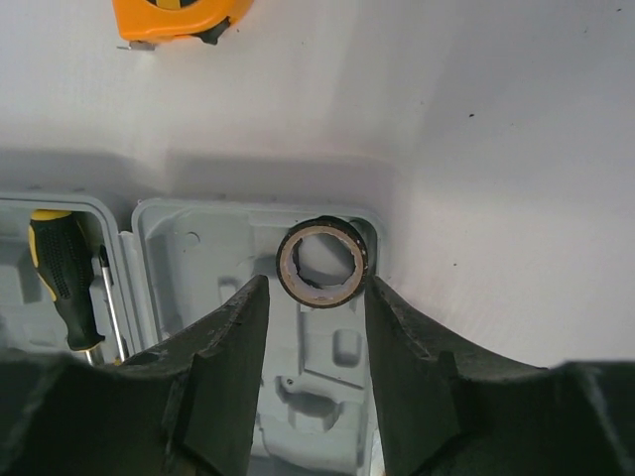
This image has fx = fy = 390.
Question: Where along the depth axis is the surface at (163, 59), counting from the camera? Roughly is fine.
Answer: It's 18 centimetres away.

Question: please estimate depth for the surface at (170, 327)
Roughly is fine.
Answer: Maybe 22 centimetres.

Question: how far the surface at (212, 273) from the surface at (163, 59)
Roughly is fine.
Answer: Roughly 11 centimetres.

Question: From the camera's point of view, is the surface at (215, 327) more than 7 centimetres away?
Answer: yes

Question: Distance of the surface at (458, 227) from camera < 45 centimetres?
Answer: yes

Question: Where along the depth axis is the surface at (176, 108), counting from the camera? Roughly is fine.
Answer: 18 centimetres or so.

